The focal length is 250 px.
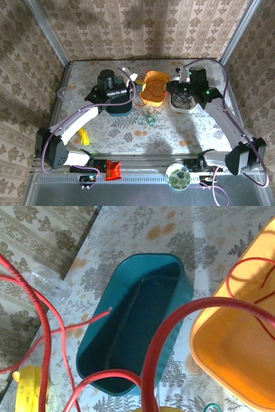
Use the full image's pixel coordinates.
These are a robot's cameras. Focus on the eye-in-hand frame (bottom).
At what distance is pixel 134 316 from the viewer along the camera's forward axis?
0.49 metres

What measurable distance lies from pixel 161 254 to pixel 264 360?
9.11 inches

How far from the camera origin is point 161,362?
0.38m

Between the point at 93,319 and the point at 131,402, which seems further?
the point at 93,319

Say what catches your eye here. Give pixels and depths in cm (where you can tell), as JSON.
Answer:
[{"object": "red cable", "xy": [223, 301]}, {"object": "teal bin", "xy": [131, 324], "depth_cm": 49.0}]

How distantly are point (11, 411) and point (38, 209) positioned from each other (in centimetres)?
55.4

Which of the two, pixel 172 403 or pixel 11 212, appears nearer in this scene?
pixel 172 403

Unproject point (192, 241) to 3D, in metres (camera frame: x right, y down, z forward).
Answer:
(0.108, -0.130, 0.488)

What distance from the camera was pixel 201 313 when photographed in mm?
328

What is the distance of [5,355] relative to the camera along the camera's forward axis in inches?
29.46

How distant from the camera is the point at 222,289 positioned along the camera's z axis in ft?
1.07

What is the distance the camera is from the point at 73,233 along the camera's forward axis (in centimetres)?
83.1

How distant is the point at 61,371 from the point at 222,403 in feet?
1.24

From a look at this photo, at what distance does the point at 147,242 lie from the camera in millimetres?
574

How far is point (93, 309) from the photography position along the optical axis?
1.953 feet

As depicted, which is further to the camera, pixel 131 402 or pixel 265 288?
pixel 131 402

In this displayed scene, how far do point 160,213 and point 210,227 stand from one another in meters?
0.16

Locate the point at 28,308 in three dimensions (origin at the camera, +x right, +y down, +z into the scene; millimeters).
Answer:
(-325, 0, 774)
